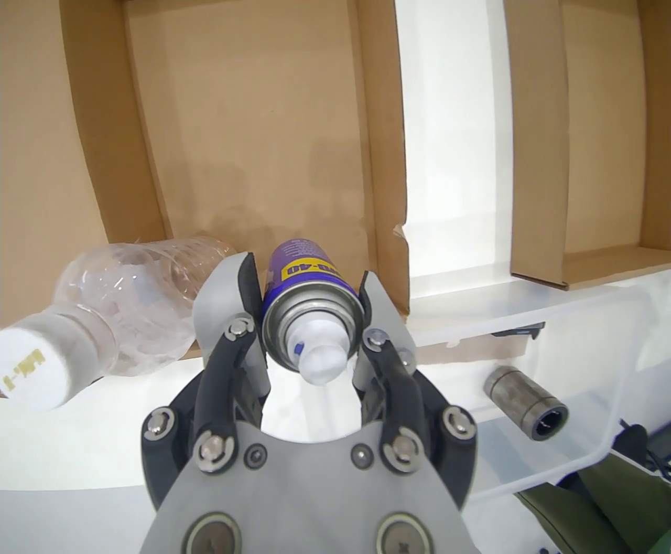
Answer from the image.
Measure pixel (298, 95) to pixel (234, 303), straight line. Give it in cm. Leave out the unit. 21
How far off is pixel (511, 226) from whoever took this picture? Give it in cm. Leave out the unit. 27
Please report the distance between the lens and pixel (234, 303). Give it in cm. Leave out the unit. 11
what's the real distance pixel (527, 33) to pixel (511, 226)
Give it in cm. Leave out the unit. 18
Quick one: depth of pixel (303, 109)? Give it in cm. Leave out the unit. 22
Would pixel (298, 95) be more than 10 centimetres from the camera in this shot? yes
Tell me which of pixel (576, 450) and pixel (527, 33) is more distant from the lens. pixel (576, 450)
